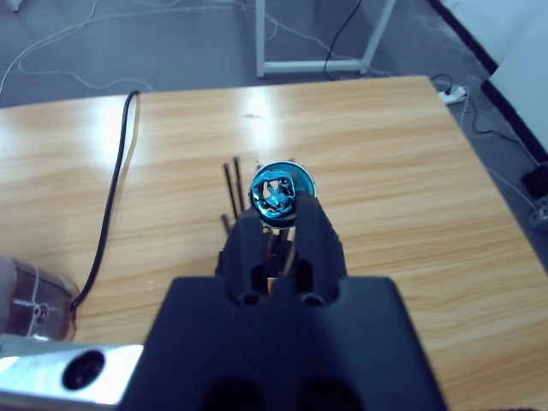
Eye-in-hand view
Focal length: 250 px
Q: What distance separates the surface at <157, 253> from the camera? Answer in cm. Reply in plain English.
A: The surface at <157, 253> is at a depth of 32.7 centimeters.
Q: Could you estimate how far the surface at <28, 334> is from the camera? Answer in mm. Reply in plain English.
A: The camera is separated from the surface at <28, 334> by 220 millimeters.
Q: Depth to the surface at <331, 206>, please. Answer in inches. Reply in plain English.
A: From the lens, the surface at <331, 206> is about 14.7 inches away.
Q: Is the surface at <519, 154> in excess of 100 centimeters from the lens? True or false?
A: True
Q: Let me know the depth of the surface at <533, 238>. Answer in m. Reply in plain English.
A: In this image, the depth of the surface at <533, 238> is roughly 1.228 meters.
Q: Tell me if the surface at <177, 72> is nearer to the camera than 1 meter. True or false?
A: False
